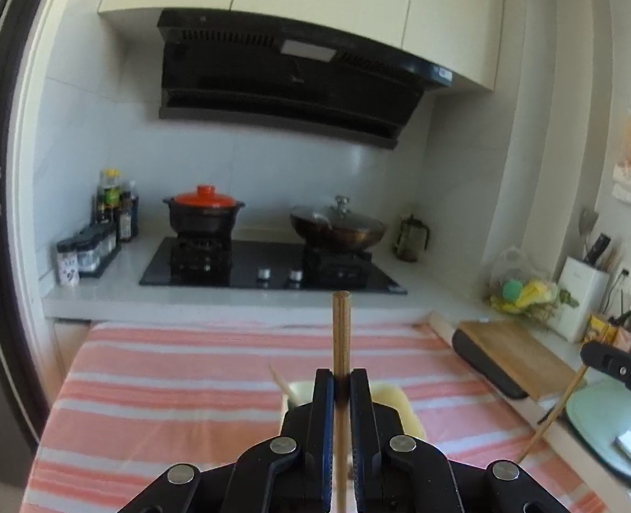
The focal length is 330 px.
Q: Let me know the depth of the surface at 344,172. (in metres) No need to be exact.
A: approximately 1.30 m
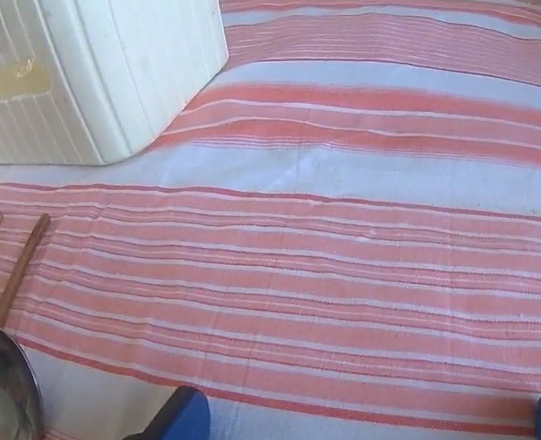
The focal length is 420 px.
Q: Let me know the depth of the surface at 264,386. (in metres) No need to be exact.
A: approximately 0.11 m
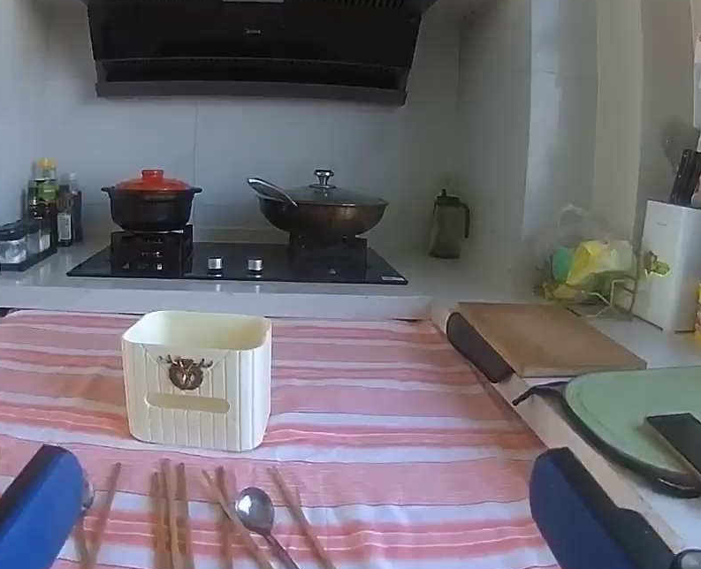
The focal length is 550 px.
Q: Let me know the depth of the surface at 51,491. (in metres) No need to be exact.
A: approximately 0.09 m
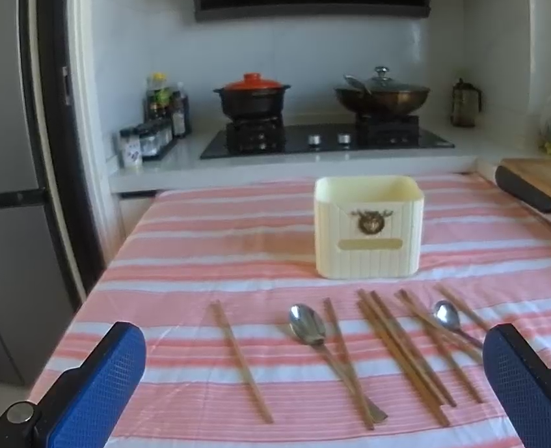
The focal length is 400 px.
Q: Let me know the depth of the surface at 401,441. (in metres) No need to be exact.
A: approximately 0.32 m
